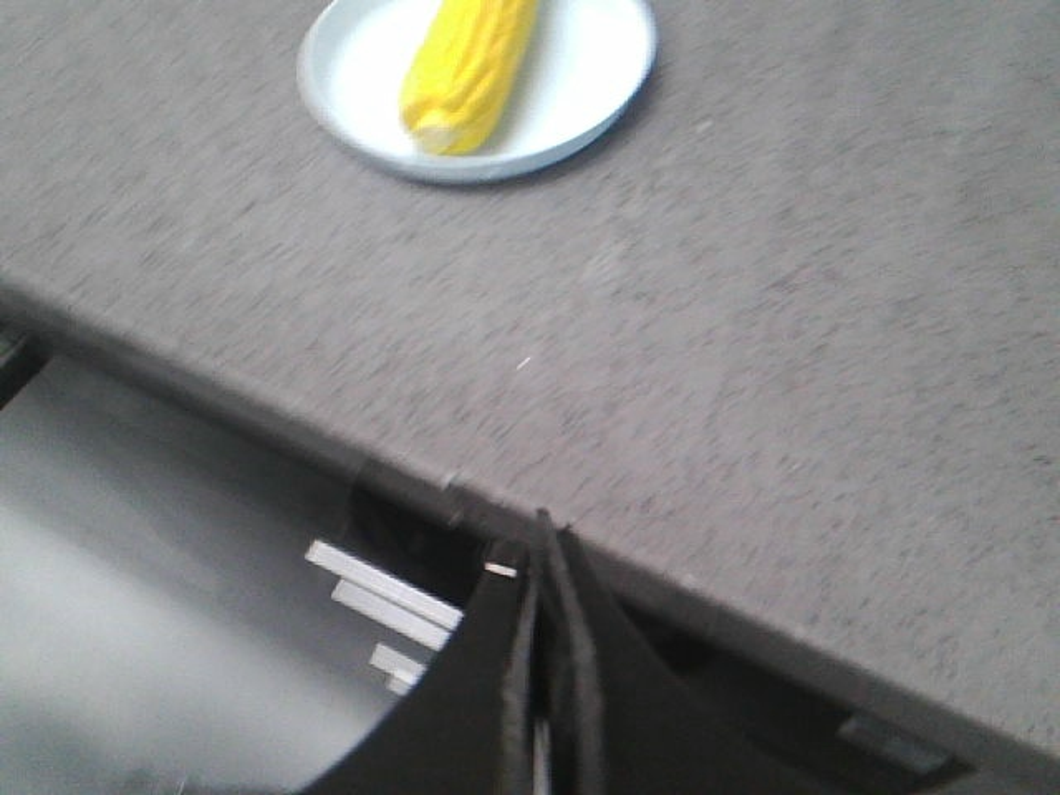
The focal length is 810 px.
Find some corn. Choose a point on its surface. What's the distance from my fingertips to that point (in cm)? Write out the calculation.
Where the fingertips would meet: at (545, 602), depth ≈ 11.7 cm
Corn: at (466, 65), depth ≈ 39.3 cm
Forward = object depth − fingertip depth = 39.3 − 11.7 = 27.6 cm
Right of the fingertips ≈ -3.1 cm
Down from the fingertips ≈ -18.2 cm
Total distance = √(forward² + right² + down²) = √(27.6² + (-3.1)² + (-18.2)²) = 33.2 cm
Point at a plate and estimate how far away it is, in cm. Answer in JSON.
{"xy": [590, 53], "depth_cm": 45.7}
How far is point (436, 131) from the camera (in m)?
0.40
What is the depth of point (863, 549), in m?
0.30
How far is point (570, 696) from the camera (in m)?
0.08
